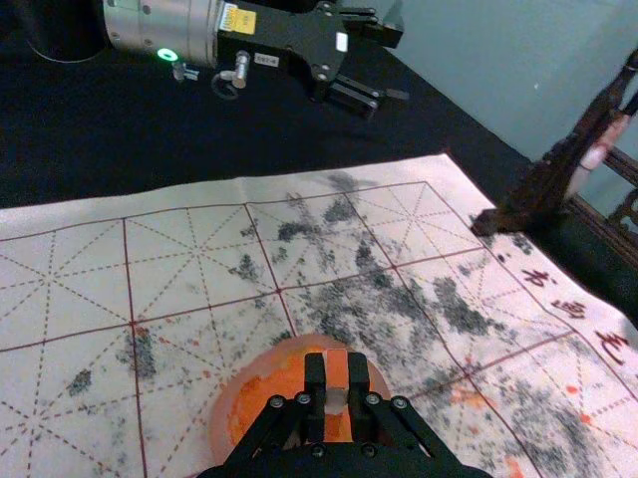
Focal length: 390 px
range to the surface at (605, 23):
38.8 cm
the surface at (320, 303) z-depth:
28.4 cm
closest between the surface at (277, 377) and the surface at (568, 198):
The surface at (277, 377)
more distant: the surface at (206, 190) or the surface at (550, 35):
The surface at (550, 35)
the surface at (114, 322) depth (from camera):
25.0 cm
